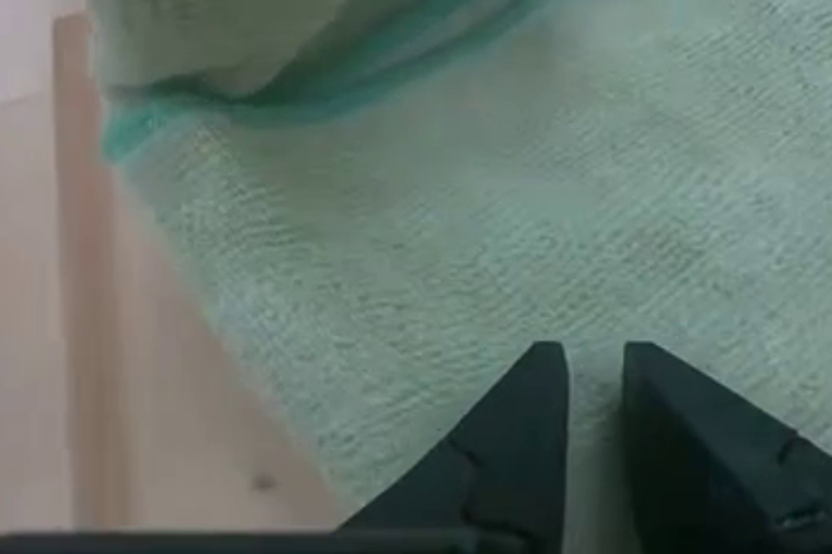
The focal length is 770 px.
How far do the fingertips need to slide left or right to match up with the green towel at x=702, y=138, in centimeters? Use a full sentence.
Measured left/right from the fingertips, the green towel at x=702, y=138 sits 2.3 centimeters to the right.
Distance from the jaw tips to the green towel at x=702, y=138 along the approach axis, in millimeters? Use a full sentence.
Ignoring sideways offset, the green towel at x=702, y=138 is ahead of the fingertips along the gripper's axis by 45 millimeters.
